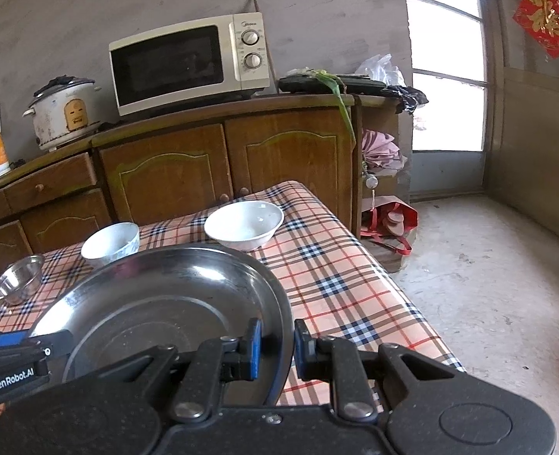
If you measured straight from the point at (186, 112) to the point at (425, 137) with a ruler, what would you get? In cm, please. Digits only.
153.8
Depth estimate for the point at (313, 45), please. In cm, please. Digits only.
112.1
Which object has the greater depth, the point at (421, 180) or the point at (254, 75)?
point at (421, 180)
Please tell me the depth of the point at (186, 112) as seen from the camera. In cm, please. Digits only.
72.1
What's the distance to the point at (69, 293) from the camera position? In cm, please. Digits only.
18.3
